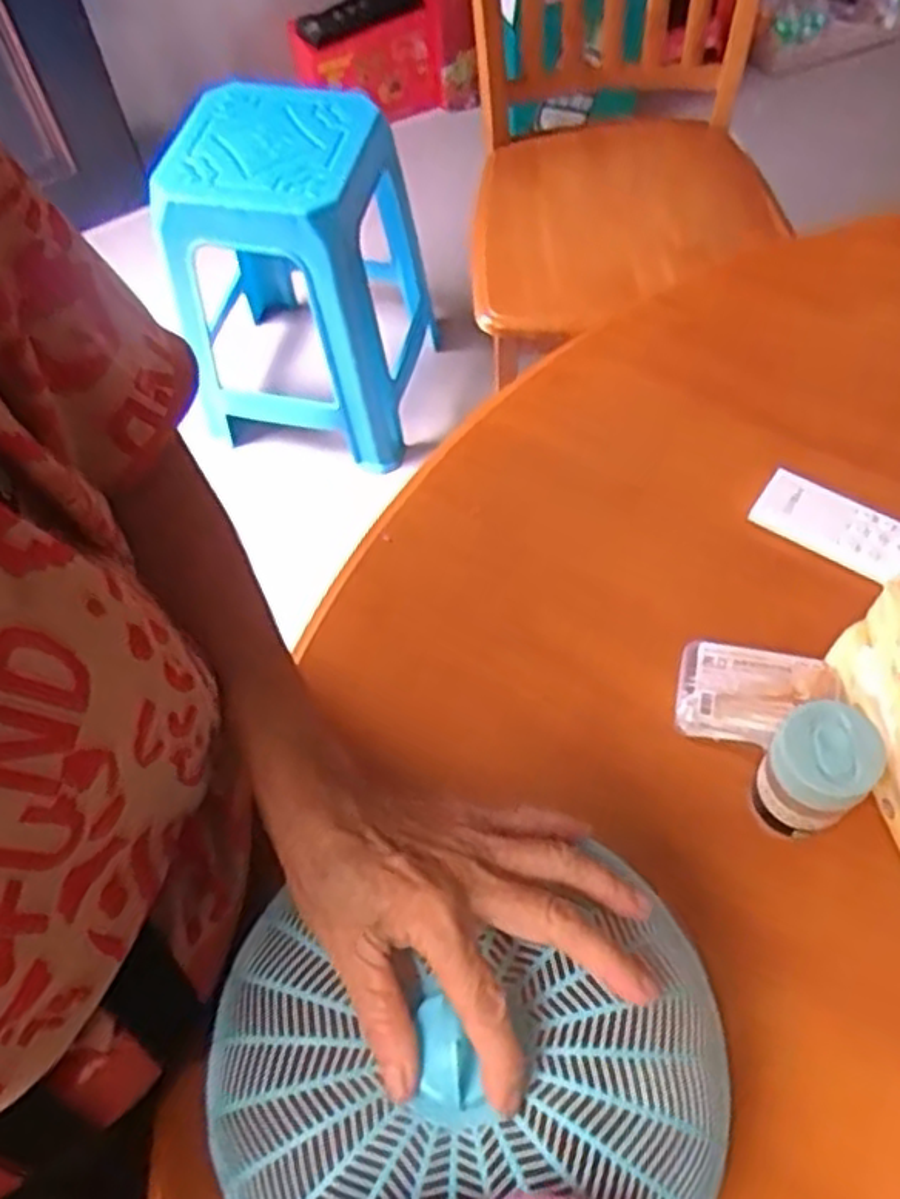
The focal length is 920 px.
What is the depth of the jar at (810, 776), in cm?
46.9
